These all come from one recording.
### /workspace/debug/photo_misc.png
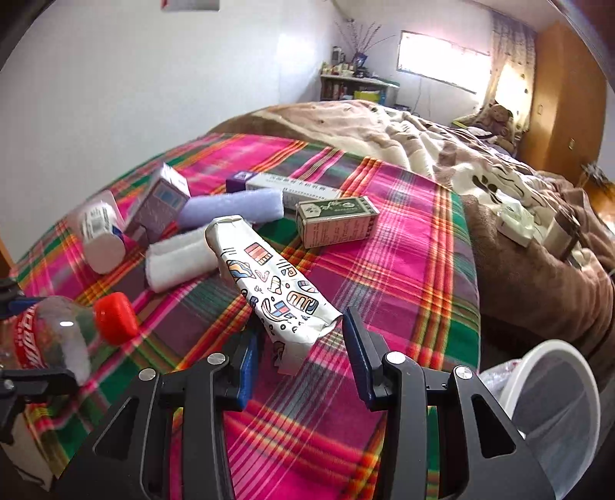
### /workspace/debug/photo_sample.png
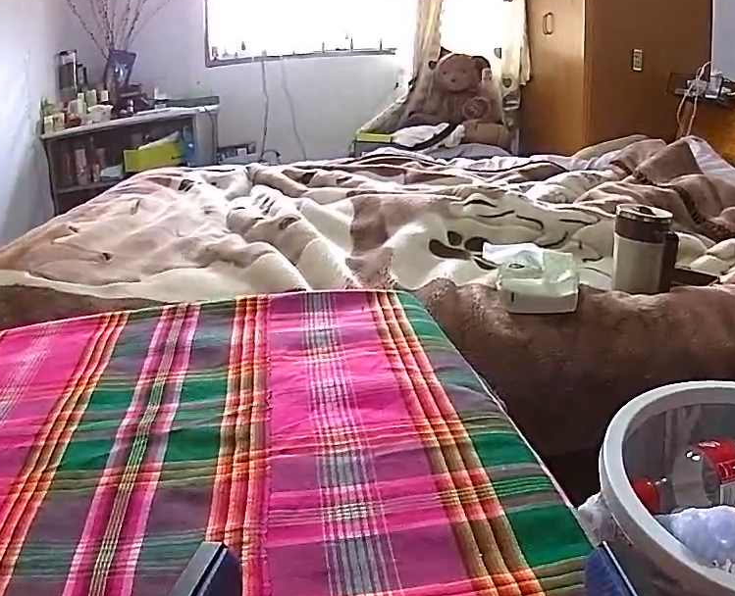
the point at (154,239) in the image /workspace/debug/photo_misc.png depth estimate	8 in
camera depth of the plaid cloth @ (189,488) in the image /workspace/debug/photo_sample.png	13 in
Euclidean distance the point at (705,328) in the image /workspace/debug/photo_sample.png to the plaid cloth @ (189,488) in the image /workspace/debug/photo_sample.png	26 in
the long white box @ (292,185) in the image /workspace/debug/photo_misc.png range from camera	10 in
